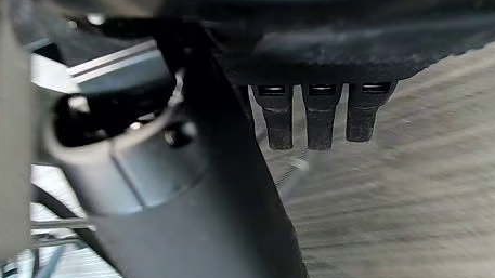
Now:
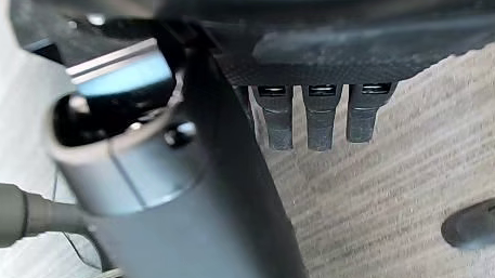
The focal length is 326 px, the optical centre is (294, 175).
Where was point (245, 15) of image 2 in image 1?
on the gripper
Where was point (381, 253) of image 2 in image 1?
[444, 249]
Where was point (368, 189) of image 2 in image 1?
[451, 177]
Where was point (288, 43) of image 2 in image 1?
on the gripper
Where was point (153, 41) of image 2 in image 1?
on the gripper
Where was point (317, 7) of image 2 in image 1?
on the gripper
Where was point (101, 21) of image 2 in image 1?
on the gripper
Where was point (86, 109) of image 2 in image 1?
on the gripper
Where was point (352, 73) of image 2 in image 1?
on the gripper
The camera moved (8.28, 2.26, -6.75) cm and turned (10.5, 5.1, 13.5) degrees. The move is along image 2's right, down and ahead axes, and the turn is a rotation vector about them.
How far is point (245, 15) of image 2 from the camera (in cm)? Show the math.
In image 1: it moves with the camera, so can't triangulate
Depth ≈ 4.8 cm
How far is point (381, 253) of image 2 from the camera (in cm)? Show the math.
In image 1: (444, 249)
Lens distortion: small
Without the rotation = (444, 249) rotated by (-10.5, -5.1, -13.5) degrees = (437, 275)
Parallax in x = 437 − 381 = 56 px
Pixels from centre = 437 − 294 = 143 px
Depth = (focal length × move right − pixels from centre × move ahead) ÷ parallax = (326 × 8.28 − 143 × (-6.75)) ÷ 56 = (2699.28 − (-965.25)) ÷ 56 = 3664.53 ÷ 56 = 65.4 cm
